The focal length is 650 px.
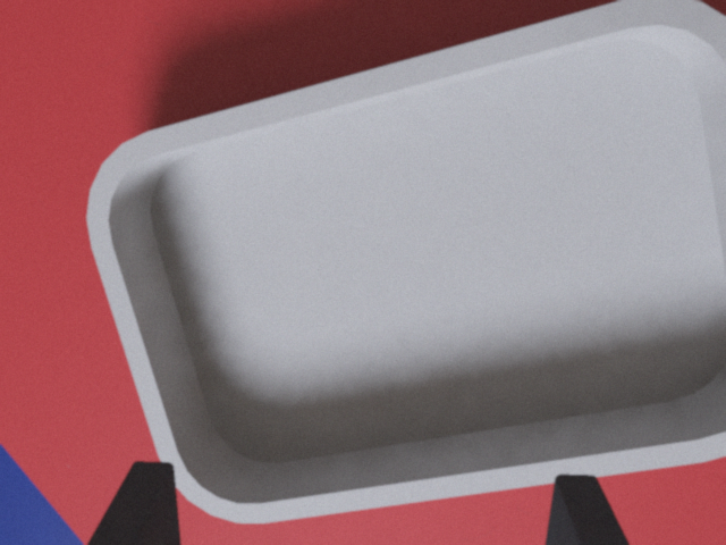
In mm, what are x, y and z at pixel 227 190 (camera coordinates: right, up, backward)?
(-45, 27, -214)

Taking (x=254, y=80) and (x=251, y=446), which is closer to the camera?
(x=254, y=80)

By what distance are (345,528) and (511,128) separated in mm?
151

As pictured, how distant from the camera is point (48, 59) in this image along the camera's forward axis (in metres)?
0.22

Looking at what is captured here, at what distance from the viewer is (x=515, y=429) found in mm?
212

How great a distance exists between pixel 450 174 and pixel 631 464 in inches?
3.91

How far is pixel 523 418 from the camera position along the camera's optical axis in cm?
21.4

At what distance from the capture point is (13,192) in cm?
22.9

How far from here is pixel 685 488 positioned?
21.4 centimetres

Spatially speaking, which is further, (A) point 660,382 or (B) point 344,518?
(B) point 344,518

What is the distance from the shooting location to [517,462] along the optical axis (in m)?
0.19

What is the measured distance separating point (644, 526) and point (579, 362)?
63 mm

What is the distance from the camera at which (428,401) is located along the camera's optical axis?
0.716ft

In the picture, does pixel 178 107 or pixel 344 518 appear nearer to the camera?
pixel 178 107

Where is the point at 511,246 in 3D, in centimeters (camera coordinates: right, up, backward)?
(4.6, 0.8, -20.3)

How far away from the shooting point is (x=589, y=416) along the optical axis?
8.24 inches

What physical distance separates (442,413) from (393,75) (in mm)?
111

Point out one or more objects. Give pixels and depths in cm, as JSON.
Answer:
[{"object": "tray", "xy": [435, 270], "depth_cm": 20.8}]
